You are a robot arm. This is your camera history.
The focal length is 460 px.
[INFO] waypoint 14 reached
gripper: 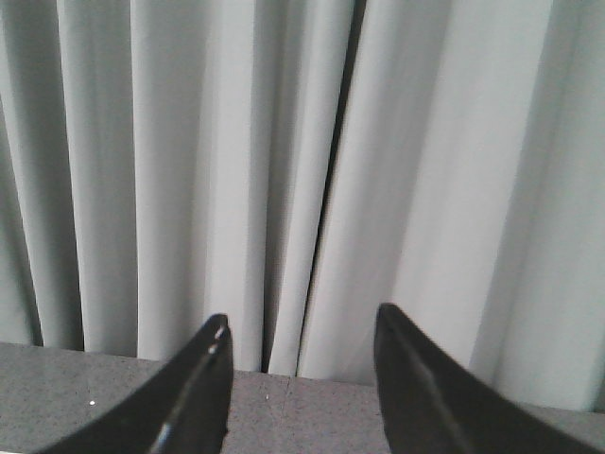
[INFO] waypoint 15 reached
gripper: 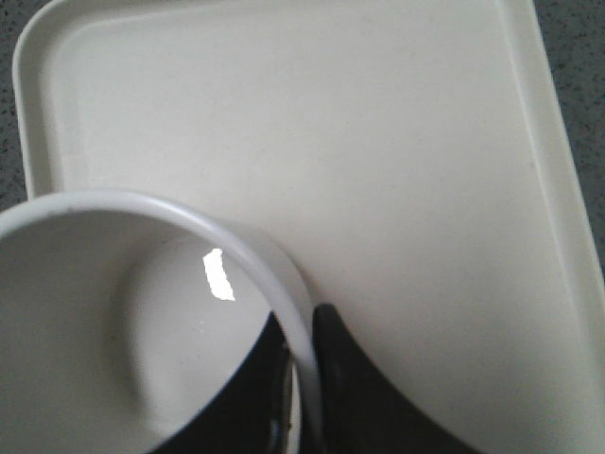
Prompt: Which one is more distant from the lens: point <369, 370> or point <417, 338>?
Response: point <417, 338>

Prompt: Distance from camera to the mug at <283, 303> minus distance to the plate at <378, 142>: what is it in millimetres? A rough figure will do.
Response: -107

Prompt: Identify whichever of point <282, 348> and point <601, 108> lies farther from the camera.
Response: point <601, 108>

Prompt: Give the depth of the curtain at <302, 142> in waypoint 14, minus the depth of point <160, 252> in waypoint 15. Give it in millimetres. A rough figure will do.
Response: 407

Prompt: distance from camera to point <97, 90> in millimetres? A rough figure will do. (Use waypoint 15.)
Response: 203

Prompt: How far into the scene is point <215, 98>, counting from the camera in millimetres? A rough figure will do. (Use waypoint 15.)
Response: 204

